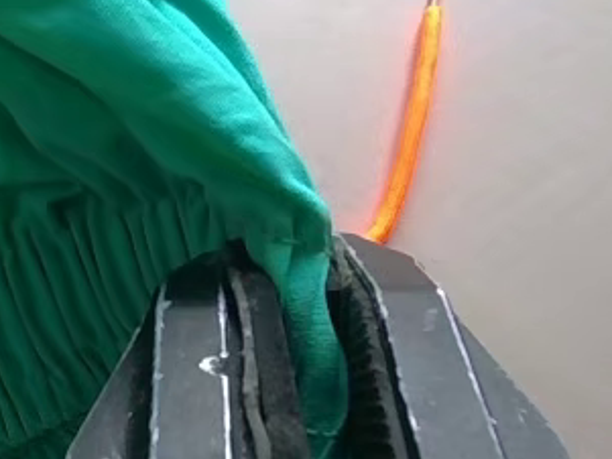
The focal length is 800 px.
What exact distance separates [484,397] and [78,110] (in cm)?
5.5

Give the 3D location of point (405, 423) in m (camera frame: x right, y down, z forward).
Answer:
(0.008, 0.016, 0.068)

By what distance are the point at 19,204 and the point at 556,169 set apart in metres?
0.171

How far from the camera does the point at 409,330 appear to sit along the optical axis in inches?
2.97

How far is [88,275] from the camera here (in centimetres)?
10.1

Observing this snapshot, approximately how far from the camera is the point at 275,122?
0.088m

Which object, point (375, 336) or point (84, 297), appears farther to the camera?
point (84, 297)

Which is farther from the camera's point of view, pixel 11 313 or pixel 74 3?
pixel 11 313

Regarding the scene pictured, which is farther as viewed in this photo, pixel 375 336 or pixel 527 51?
pixel 527 51

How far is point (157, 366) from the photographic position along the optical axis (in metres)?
0.070

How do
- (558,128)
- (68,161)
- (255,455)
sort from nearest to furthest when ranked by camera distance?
(255,455) → (68,161) → (558,128)

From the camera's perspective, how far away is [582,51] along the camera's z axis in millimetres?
248

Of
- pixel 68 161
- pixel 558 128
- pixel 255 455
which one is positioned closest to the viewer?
pixel 255 455

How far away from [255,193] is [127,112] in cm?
1.6

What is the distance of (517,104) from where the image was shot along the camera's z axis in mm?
237

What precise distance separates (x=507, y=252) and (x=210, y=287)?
0.159 meters

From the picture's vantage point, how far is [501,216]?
0.742ft

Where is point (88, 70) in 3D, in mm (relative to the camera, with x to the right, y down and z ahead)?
(-23, -17, 82)

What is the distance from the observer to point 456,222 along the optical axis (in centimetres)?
22.2

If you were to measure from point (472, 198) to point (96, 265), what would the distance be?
0.144 metres

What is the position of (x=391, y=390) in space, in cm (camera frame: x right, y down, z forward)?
(0.7, 1.4, 7.1)

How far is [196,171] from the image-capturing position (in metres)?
0.083
